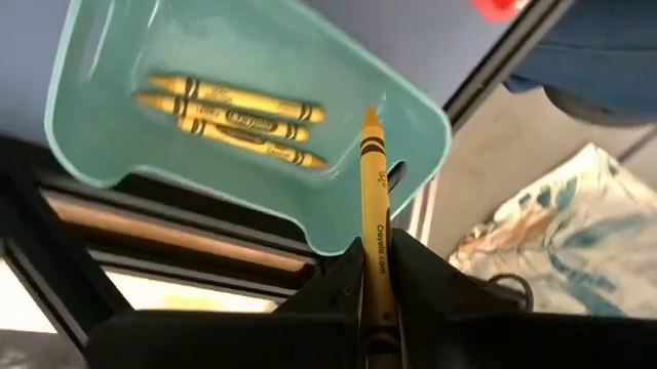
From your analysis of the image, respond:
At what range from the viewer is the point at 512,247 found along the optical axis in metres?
1.677

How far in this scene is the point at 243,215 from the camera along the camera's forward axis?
218 millimetres

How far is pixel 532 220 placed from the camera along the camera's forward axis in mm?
1687

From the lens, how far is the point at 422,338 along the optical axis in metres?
0.063

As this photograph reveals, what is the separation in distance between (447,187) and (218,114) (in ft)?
4.596

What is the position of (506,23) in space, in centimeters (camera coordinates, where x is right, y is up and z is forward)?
(9.9, 9.4, 18.6)

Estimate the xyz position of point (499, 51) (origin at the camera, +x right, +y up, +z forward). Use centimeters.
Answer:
(10.0, 8.2, 19.7)

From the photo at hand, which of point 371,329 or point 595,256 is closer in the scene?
point 371,329

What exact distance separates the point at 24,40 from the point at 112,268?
138 millimetres

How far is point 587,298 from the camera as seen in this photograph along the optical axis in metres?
1.377

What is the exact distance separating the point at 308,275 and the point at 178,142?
6.19 inches

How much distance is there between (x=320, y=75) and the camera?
179 mm

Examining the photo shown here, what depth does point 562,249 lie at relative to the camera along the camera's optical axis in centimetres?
154.4

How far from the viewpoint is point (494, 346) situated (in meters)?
0.040

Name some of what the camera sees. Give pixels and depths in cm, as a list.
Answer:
- yellow crayon (375, 219): 9.6 cm
- teal tray (114, 154): 14.0 cm

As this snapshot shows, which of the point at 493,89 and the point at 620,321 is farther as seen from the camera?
the point at 493,89

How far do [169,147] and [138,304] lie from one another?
0.158m

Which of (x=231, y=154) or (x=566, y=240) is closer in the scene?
(x=231, y=154)
